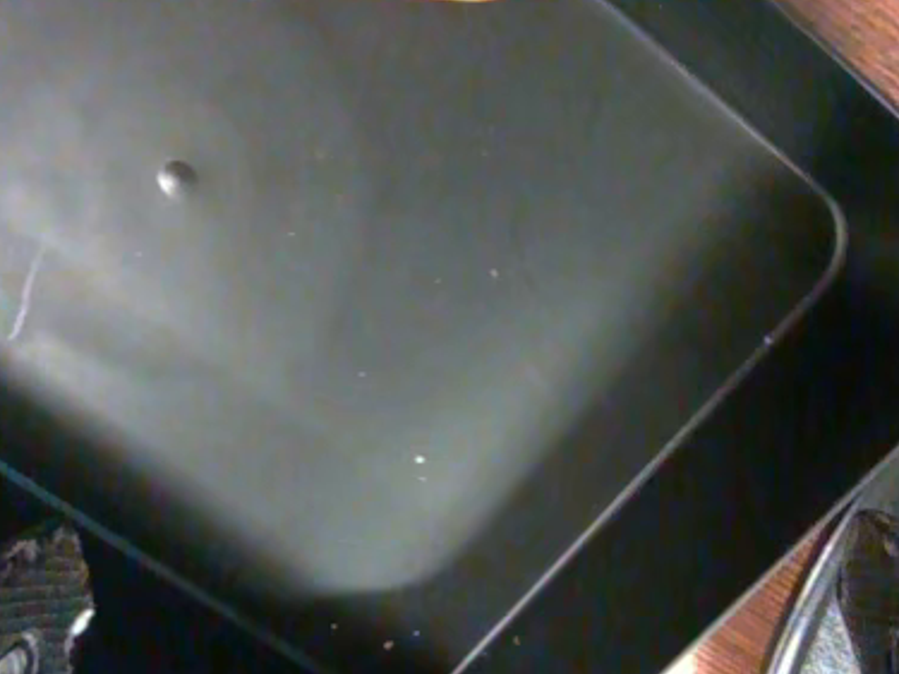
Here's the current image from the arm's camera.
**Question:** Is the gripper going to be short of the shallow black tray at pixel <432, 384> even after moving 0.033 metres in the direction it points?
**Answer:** Yes.

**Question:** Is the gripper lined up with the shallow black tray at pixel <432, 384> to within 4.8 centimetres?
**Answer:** Yes.

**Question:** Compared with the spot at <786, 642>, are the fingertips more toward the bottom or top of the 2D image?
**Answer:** Top.

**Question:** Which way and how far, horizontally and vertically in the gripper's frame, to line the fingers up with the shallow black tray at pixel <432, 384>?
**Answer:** 0.008 metres to the left, 0.028 metres down.

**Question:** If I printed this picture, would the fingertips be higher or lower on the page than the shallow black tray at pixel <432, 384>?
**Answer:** Lower.

